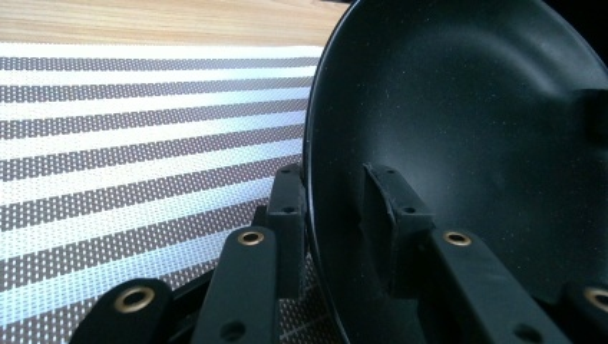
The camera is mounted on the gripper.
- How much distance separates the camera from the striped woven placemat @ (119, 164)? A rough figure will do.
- Looking through the camera, the striped woven placemat @ (119, 164) is about 14 centimetres away.
